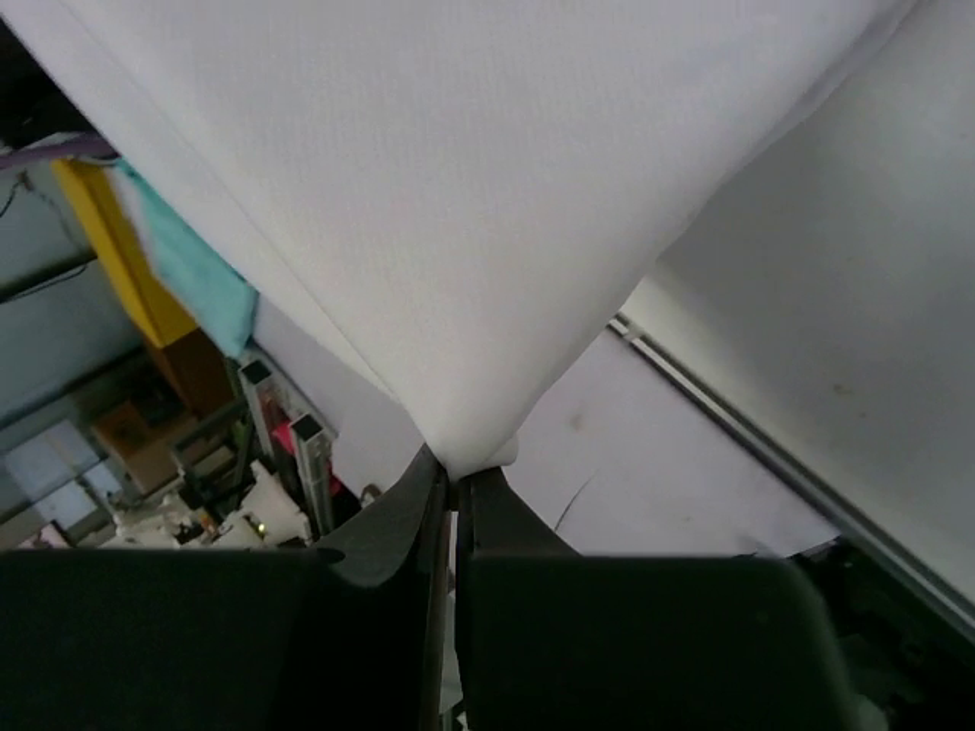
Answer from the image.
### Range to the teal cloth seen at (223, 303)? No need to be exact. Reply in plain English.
Its depth is about 0.72 meters.

